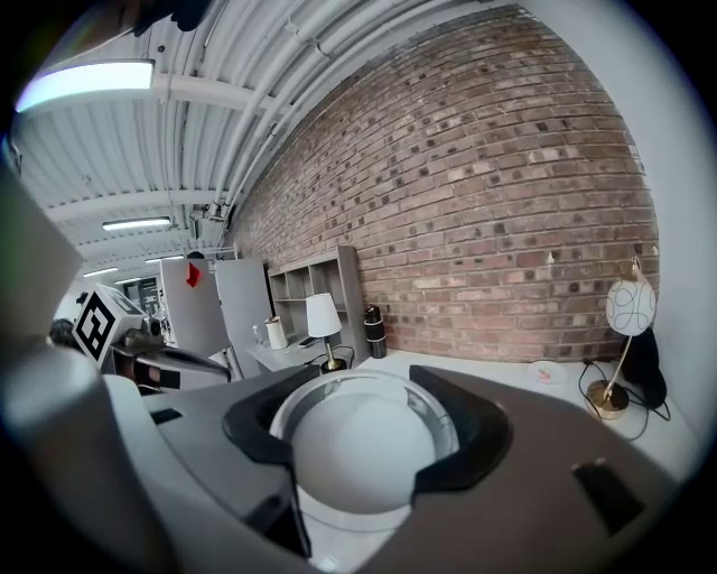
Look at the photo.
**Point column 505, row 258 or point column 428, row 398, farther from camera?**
Point column 505, row 258.

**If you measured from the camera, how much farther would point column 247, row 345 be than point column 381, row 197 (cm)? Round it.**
~73cm.

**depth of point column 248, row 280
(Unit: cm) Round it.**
~157cm.

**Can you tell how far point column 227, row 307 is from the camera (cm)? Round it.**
~140cm.

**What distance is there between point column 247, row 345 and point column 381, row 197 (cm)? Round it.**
~179cm.

